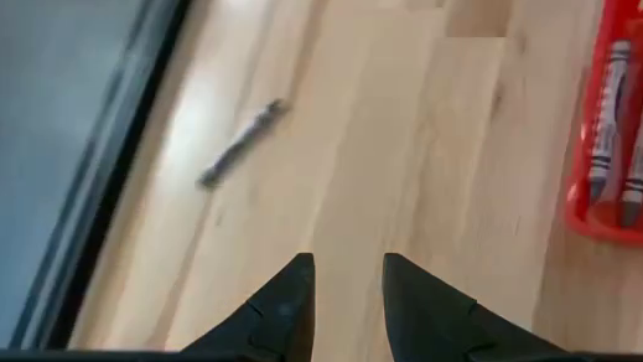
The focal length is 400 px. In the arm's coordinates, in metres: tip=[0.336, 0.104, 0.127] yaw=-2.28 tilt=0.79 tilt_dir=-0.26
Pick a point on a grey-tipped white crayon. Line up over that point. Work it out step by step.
Grey-tipped white crayon: pixel (606, 124)
Going straight down, the gripper lands at: (432, 311)
Gap right in the image ≈ 0.100 m
Gap up in the image ≈ 0.090 m
Image right, in the arm's axes = (cos(yaw), sin(yaw)) = (cos(-2.28), sin(-2.28)) = (-0.651, -0.759)
Image up, in the arm's axes = (-sin(yaw), cos(yaw)) = (0.759, -0.651)
Move = gap right × image right + gap up × image up = 0.100 × (-0.651, -0.759) + 0.090 × (0.759, -0.651) = (0.003, -0.134) m
Target = tip + move = (0.336, 0.104) + (0.003, -0.134) = (0.339, -0.030) m
Length of the move = √(0.003² + (-0.134)²) = 0.134 m
Lined up to begin with (within 0.02 m)? 0.134 ≥ 0.02, so no
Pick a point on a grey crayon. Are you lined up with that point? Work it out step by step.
Grey crayon: pixel (276, 108)
Going straight down, the gripper lands at: (432, 311)
Gap right in the image ≈ -0.100 m
Gap up in the image ≈ 0.153 m
Image right, in the arm's axes = (cos(yaw), sin(yaw)) = (cos(-2.28), sin(-2.28)) = (-0.651, -0.759)
Image up, in the arm's axes = (-sin(yaw), cos(yaw)) = (0.759, -0.651)
Move = gap right × image right + gap up × image up = -0.100 × (-0.651, -0.759) + 0.153 × (0.759, -0.651) = (0.181, -0.024) m
Target = tip + move = (0.336, 0.104) + (0.181, -0.024) = (0.517, 0.080) m
Length of the move = √(0.181² + (-0.024)²) = 0.183 m
Lined up (within 0.02 m)? 0.183 ≥ 0.02, so no
